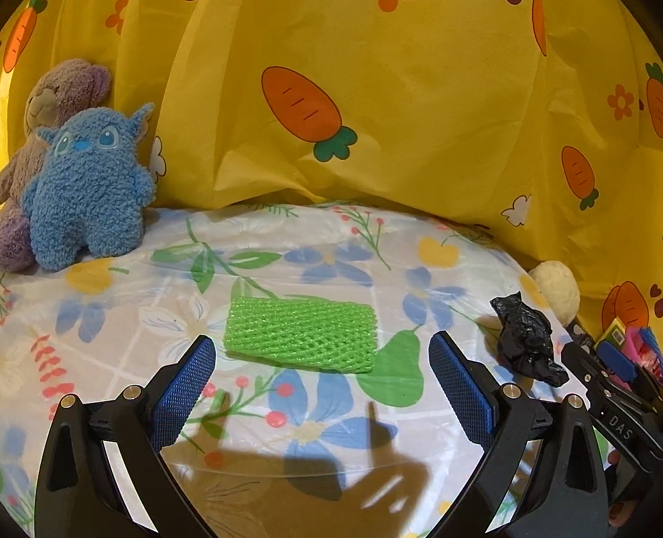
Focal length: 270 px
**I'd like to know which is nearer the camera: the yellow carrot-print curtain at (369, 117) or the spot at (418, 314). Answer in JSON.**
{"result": "spot at (418, 314)"}

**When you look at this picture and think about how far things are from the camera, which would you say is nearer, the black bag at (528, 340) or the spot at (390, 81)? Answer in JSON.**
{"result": "black bag at (528, 340)"}

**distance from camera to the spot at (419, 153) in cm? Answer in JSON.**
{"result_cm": 32.2}

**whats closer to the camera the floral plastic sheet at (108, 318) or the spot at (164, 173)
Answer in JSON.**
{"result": "floral plastic sheet at (108, 318)"}

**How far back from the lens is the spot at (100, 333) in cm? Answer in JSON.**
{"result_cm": 16.5}

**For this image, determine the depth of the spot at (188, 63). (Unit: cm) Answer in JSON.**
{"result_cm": 18.5}

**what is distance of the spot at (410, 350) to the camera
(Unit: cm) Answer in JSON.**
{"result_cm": 23.1}

